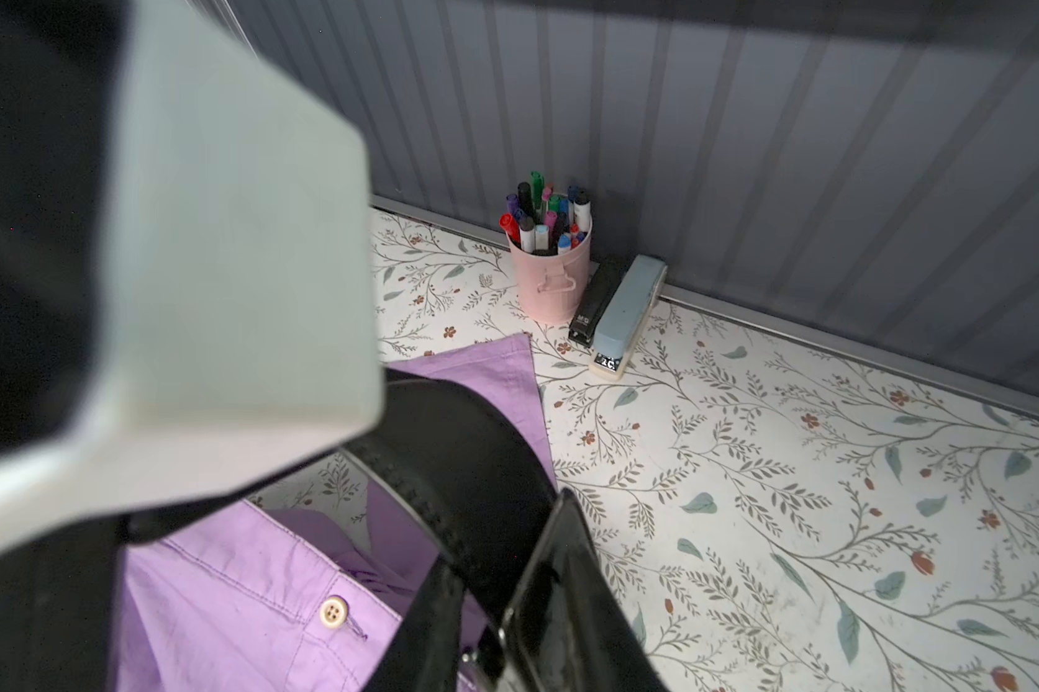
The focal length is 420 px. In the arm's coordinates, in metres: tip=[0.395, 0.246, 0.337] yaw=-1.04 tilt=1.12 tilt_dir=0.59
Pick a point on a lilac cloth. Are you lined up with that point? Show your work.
Lilac cloth: at (223, 607)
Where the gripper would land if lowered straight down: (561, 643)
Gap right in the picture ≈ -0.189 m
Gap up in the picture ≈ 0.008 m
Picture right, in the arm's axes = (cos(yaw), sin(yaw)) = (cos(-1.04), sin(-1.04)) = (0.506, -0.862)
Picture up, in the arm's axes = (-sin(yaw), cos(yaw)) = (0.862, 0.506)
Move = gap right * picture right + gap up * picture up = -0.189 * (0.506, -0.862) + 0.008 * (0.862, 0.506) = (-0.089, 0.167) m
Goal = tip + move = (0.395, 0.246) + (-0.089, 0.167) = (0.306, 0.413) m
Length of the move = sqrt((-0.089)^2 + 0.167^2) = 0.189 m
Lined up (within 0.02 m)? 0.189 >= 0.02, so no
